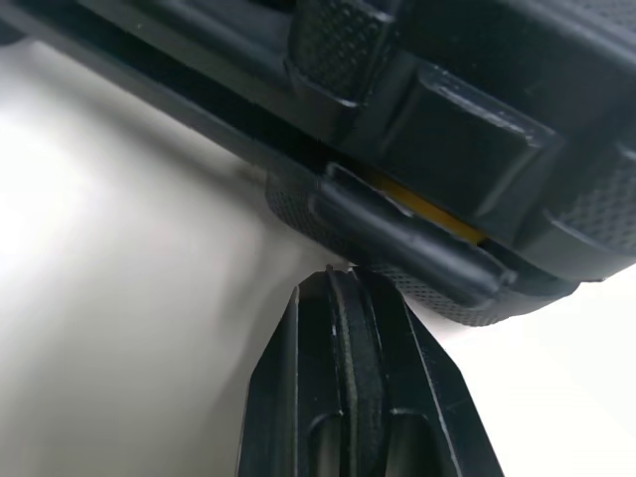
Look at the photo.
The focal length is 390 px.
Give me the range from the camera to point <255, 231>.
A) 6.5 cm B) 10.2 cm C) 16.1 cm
B
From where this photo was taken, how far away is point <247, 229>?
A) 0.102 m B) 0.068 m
A
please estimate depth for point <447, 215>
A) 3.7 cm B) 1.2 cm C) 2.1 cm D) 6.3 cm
D
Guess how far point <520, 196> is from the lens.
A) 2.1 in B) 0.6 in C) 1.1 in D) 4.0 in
A
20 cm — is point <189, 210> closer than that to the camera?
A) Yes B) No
A
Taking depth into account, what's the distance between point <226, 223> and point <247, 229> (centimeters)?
0.6 cm
